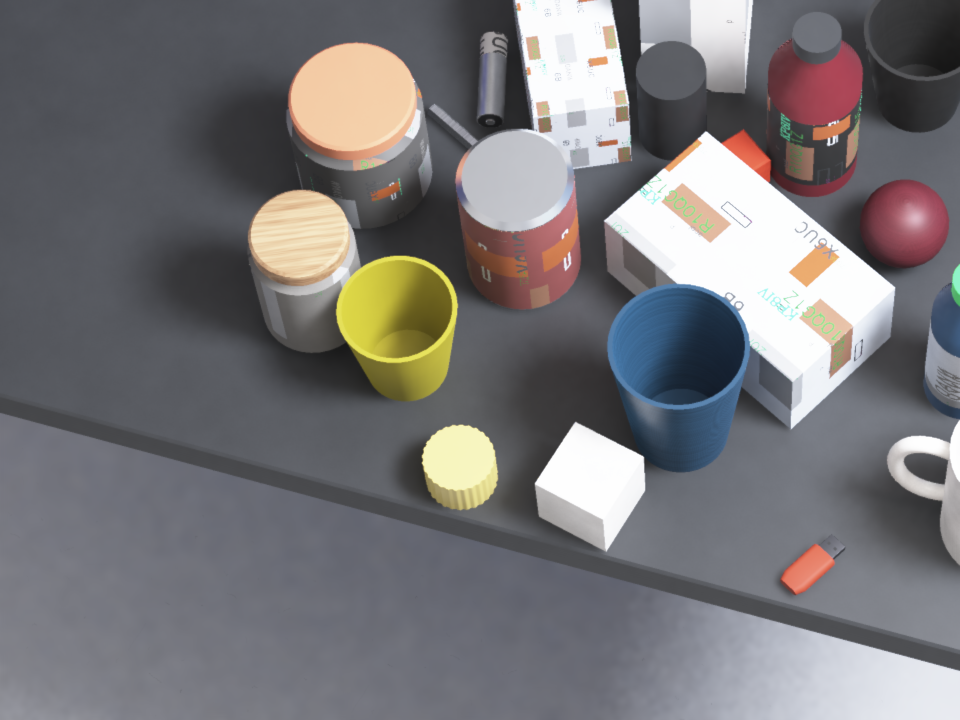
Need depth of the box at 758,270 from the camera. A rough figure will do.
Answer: From the viewpoint of this photo, the box at 758,270 is 200 cm away.
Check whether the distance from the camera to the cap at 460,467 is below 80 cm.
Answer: No.
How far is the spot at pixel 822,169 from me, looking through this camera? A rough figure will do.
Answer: The spot at pixel 822,169 lies at roughly 207 cm from the camera.
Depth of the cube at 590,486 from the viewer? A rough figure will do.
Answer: From the lens, the cube at 590,486 is about 196 cm away.
